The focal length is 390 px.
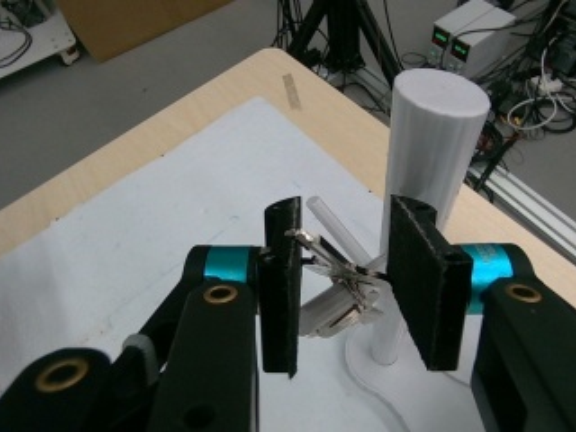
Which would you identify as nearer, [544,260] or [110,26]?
[544,260]

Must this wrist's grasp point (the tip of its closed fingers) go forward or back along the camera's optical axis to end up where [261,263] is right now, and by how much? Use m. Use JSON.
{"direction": "back", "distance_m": 0.035}

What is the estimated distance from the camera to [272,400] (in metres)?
0.295

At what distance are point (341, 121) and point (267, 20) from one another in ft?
4.641

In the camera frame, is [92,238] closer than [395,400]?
No

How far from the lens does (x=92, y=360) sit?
5.7 cm

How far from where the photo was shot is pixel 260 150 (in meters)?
0.424

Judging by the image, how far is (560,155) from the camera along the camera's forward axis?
1.084 m

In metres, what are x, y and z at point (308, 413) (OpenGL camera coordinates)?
(0.016, -0.145, -0.287)

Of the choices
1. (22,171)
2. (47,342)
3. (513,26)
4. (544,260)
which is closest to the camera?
(544,260)

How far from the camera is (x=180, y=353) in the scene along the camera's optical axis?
0.181 ft

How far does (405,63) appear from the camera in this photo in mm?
1419

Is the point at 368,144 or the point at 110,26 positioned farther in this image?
the point at 110,26

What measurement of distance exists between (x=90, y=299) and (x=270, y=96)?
0.304m

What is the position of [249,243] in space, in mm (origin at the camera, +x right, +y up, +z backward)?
(-35, -26, -368)

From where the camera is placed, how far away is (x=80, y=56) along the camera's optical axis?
1733mm

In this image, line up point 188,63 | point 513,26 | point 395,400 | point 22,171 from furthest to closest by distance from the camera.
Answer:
point 188,63, point 22,171, point 513,26, point 395,400

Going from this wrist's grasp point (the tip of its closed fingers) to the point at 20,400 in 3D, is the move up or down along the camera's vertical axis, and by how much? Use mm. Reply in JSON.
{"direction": "down", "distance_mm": 17}

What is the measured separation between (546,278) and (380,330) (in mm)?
182

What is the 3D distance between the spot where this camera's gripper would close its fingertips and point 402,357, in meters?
0.207

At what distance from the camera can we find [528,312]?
0.061 meters

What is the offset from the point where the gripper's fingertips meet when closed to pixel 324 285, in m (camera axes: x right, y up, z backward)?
(0.018, -0.053, -0.220)

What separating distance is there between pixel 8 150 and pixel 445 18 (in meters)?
1.623

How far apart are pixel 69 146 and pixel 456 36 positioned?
1.379 m

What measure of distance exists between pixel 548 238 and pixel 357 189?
856mm

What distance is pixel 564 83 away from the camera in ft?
3.888

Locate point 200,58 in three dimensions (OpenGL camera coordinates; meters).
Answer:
(-0.351, 0.637, -1.594)
